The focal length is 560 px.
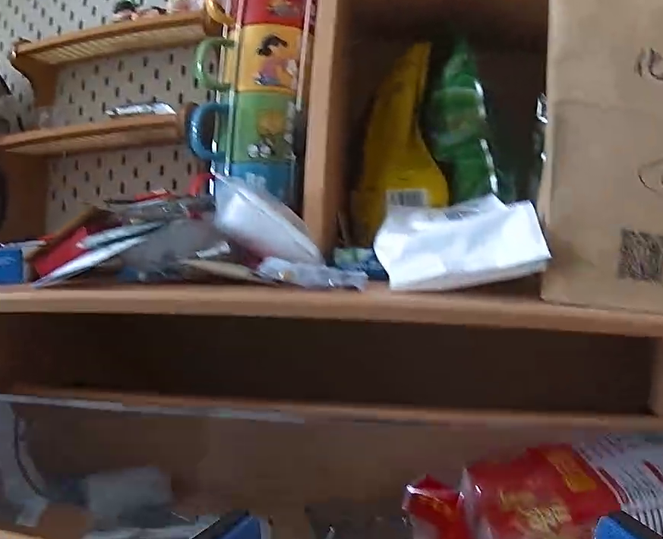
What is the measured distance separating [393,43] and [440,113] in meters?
0.190

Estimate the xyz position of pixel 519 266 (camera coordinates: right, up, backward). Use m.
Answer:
(0.115, 0.004, -0.338)

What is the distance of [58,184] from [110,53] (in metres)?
0.196

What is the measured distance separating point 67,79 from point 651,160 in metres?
0.756

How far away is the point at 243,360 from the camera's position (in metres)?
0.688

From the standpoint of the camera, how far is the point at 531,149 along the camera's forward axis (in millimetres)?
553

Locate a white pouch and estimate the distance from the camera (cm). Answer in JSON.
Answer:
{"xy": [463, 243], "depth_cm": 34.7}

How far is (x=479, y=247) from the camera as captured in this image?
34.5cm

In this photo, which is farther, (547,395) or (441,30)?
(547,395)

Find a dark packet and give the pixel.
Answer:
[361,531]

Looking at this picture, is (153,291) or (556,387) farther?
(556,387)

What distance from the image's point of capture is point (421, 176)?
1.761ft

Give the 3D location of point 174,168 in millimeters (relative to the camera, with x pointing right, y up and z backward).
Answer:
(-210, 139, -730)

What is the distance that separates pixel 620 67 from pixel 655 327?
177mm

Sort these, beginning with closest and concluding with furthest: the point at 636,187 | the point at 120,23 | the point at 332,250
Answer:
1. the point at 636,187
2. the point at 332,250
3. the point at 120,23

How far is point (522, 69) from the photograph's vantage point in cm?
64.9

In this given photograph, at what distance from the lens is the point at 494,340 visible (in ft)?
2.143

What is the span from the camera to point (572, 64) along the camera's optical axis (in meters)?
0.336

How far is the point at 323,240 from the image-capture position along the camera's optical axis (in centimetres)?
46.7
